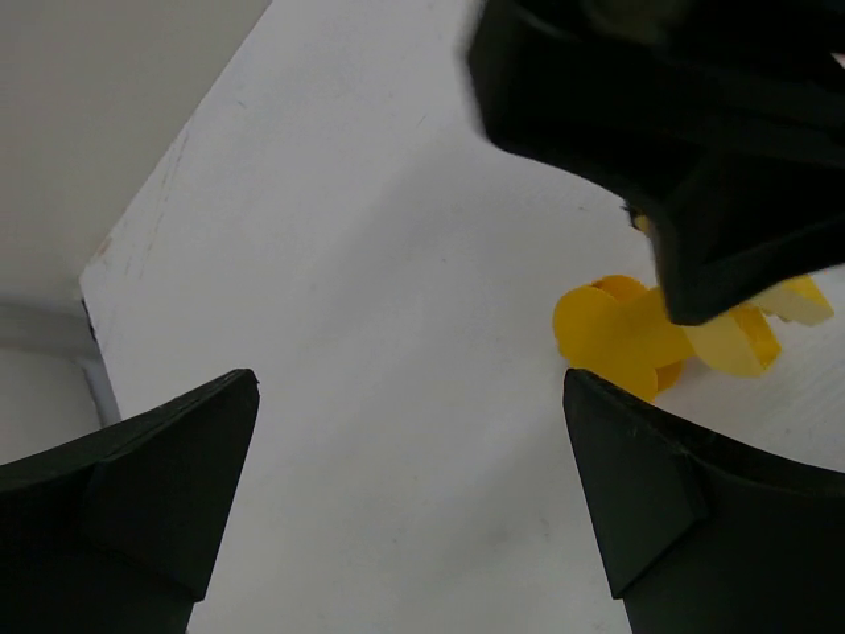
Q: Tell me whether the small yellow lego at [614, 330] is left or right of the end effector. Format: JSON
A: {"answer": "right"}
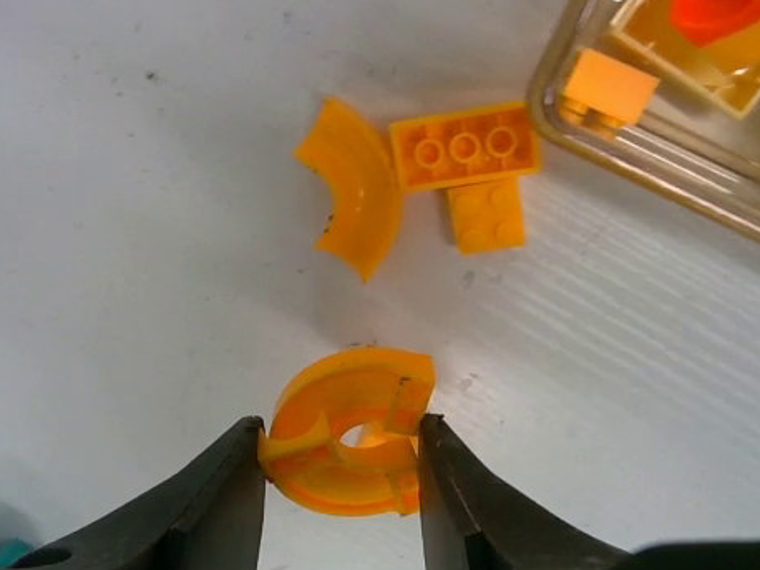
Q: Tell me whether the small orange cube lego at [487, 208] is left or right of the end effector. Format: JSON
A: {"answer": "right"}
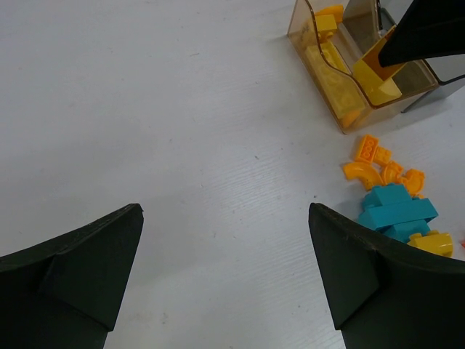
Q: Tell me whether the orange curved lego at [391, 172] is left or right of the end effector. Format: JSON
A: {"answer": "right"}
